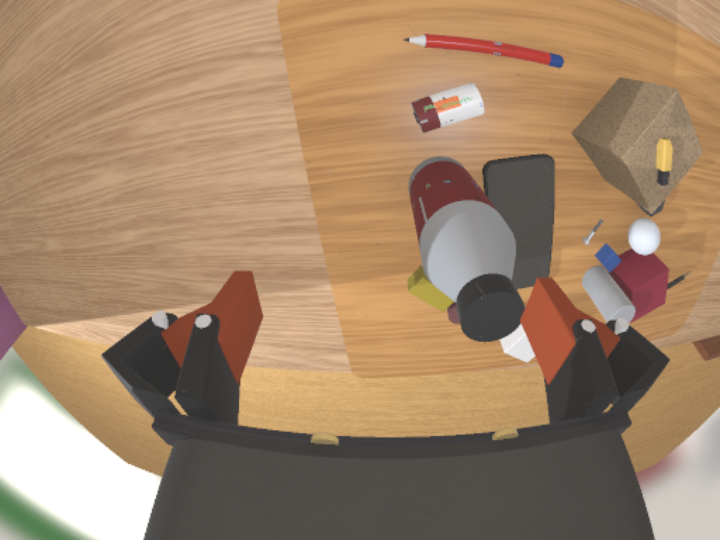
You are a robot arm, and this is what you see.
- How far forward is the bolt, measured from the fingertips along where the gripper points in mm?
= 168
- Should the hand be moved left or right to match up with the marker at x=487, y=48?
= right
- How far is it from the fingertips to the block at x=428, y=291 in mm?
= 206
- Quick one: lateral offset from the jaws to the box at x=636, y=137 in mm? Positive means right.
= 177
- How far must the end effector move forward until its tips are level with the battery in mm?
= 155
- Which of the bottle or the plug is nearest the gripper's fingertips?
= bottle
